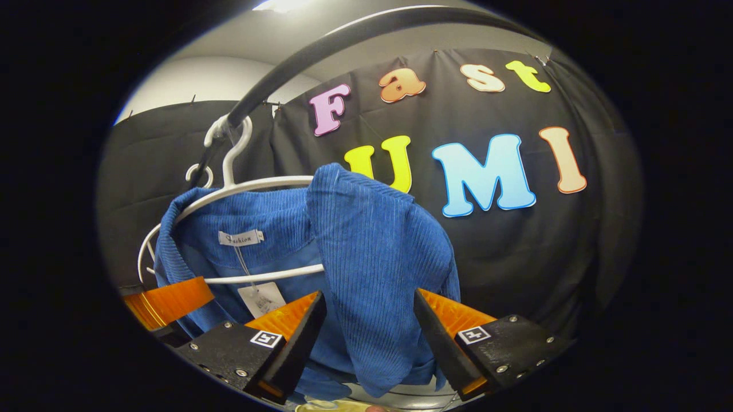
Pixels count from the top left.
1. Estimate the camera's range to the blue corduroy jacket at pixel x=366, y=252. I need it in centimeters. Digits only.
13.3
2. What's the difference between how far point x=264, y=142 is and how far point x=399, y=246 is from the camera (centimeters)? Digits only.
93.4
3. When you look at this photo, can you tell me which of the two, point x=463, y=279 or point x=268, y=142, is positioned farther away from the camera that took it?
point x=268, y=142
